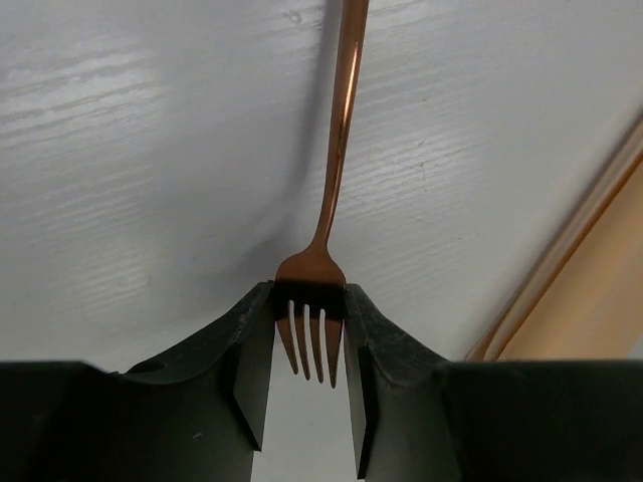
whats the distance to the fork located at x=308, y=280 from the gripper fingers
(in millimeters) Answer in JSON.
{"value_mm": 12}

